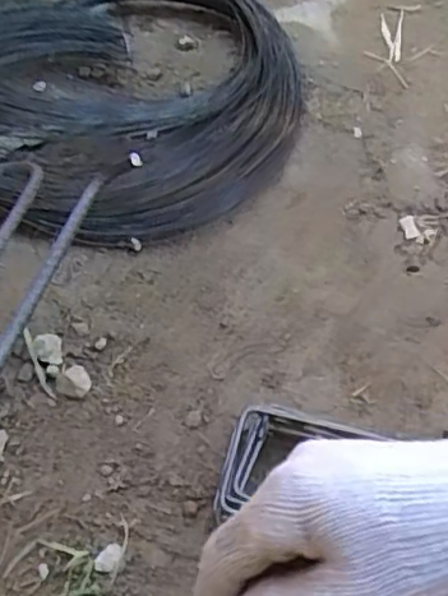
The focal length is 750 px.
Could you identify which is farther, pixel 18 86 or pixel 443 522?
pixel 18 86

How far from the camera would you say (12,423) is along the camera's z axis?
532 millimetres

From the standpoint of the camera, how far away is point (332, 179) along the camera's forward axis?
0.675 meters

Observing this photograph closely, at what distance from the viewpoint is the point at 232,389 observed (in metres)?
0.557

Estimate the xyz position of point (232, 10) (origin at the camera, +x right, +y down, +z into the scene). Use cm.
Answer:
(0.9, -29.6, 77.3)

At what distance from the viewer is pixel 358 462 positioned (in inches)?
13.36

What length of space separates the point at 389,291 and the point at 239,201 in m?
0.149

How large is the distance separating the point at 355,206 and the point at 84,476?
324 mm

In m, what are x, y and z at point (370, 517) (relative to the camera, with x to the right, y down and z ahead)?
(0.059, 0.088, 0.309)

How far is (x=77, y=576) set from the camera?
18.54 inches

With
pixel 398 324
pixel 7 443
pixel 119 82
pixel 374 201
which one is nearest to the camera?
pixel 7 443

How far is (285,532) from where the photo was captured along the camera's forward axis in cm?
32.5

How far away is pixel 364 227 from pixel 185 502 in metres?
0.280

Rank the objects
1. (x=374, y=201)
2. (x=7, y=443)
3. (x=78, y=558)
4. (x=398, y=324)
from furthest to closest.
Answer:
(x=374, y=201) → (x=398, y=324) → (x=7, y=443) → (x=78, y=558)

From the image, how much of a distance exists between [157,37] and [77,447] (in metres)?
0.452

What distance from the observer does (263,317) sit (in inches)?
23.42

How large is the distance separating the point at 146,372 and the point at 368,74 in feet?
1.279

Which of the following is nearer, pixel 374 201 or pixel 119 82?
pixel 374 201

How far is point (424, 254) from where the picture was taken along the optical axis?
632 mm

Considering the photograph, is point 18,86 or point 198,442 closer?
point 198,442

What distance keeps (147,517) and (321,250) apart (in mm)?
260

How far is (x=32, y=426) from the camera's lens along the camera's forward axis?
532 mm

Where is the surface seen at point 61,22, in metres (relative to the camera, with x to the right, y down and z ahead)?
(-0.159, -0.270, 0.728)
